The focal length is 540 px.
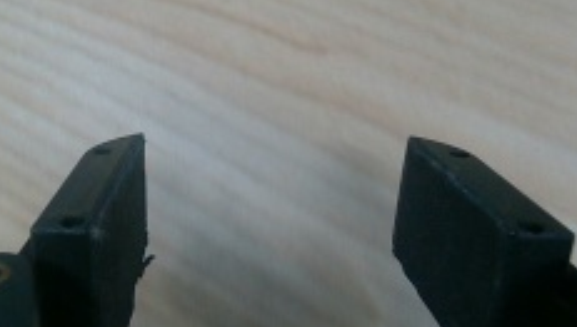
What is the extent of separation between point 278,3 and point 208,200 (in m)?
0.066

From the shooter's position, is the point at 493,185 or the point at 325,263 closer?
the point at 493,185

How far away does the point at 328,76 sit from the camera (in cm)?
14.8

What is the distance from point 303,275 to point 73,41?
0.090m

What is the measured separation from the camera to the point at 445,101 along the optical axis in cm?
14.8

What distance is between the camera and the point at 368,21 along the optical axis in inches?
6.26

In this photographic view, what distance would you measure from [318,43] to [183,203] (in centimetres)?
6.0

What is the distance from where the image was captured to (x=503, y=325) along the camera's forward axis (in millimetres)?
75

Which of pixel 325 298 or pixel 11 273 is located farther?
pixel 325 298

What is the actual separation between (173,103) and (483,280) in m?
0.090

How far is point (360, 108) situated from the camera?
0.474ft

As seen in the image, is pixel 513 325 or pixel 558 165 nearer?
pixel 513 325

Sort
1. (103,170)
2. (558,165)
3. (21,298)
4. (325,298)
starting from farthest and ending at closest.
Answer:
1. (558,165)
2. (325,298)
3. (103,170)
4. (21,298)

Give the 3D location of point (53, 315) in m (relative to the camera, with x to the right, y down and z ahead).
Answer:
(-0.030, 0.020, 0.067)

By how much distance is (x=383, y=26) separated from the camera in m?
0.158

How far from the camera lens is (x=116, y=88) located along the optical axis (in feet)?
0.458

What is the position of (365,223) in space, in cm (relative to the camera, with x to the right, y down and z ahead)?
(1.7, 1.4, 13.0)

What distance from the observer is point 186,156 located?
0.133 m

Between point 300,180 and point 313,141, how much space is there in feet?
0.039

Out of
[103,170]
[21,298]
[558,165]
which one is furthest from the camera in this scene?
[558,165]

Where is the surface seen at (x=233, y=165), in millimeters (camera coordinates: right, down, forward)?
(-14, 1, 133)

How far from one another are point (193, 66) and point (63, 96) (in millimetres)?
36

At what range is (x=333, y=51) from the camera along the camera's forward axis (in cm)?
15.3
